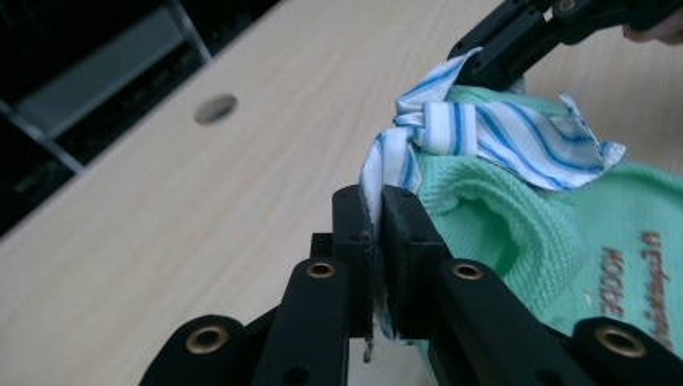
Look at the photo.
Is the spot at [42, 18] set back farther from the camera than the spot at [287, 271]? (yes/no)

yes

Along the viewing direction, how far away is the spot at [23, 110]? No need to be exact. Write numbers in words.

one thousand two hundred twenty-three millimetres

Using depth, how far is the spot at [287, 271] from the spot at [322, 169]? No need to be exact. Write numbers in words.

eighty-nine millimetres

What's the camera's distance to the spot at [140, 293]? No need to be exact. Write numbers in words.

two hundred forty-seven millimetres

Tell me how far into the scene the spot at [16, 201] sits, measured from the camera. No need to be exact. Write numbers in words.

one thousand one hundred twenty millimetres

